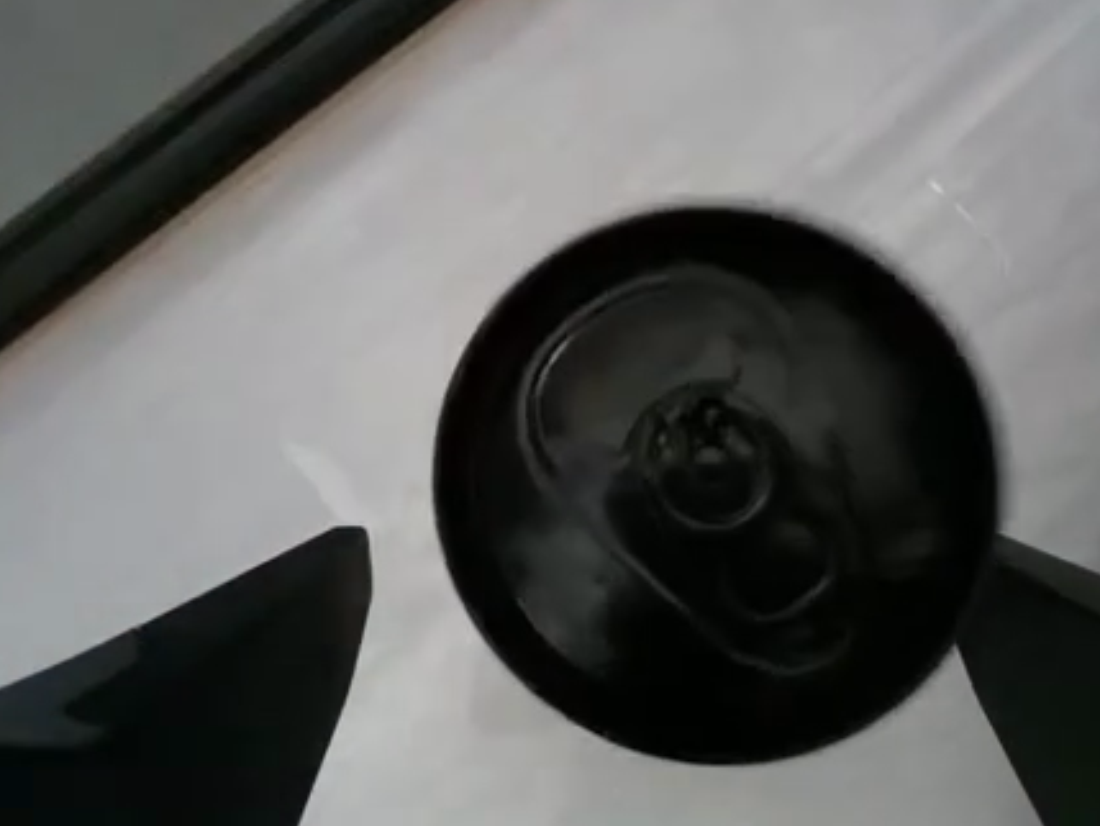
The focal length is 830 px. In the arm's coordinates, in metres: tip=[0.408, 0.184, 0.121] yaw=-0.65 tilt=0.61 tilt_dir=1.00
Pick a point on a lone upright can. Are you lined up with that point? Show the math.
Lone upright can: at (716, 480)
Spot straight below the gripper: (651, 560)
Gap right in the image ≈ 0.006 m
Gap up in the image ≈ 0.004 m
Image right, in the arm's axes = (cos(yaw), sin(yaw)) = (cos(-0.65), sin(-0.65)) = (0.796, -0.605)
Image up, in the arm's axes = (-sin(yaw), cos(yaw)) = (0.605, 0.796)
Move = gap right × image right + gap up × image up = 0.006 × (0.796, -0.605) + 0.004 × (0.605, 0.796) = (0.007, 0.000) m
Goal = tip + move = (0.408, 0.184) + (0.007, 0.000) = (0.415, 0.184) m
Distance to move = √(0.007² + 0.000²) = 0.007 m
Lined up (within 0.02 m)? 0.007 < 0.02, so yes
